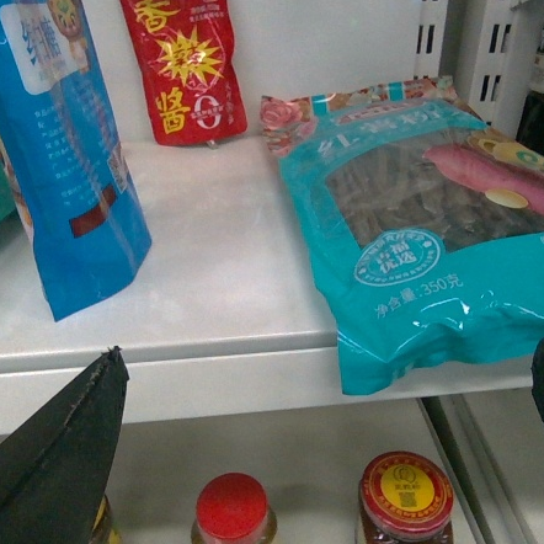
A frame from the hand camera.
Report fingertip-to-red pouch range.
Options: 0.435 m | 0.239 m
0.435 m
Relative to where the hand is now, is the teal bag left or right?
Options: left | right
right
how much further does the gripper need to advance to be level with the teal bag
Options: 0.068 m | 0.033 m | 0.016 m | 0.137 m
0.137 m
